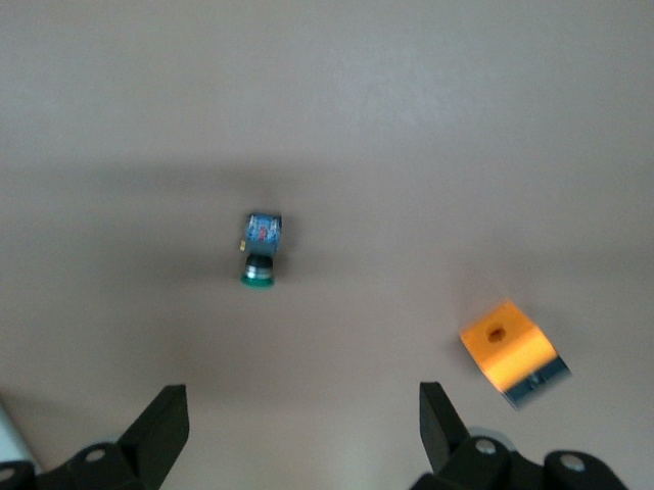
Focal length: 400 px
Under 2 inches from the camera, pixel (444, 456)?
No.
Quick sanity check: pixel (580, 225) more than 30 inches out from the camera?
No.
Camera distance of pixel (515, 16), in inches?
14.6 inches.
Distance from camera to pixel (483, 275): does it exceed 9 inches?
Yes.
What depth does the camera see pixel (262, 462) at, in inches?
20.3 inches.
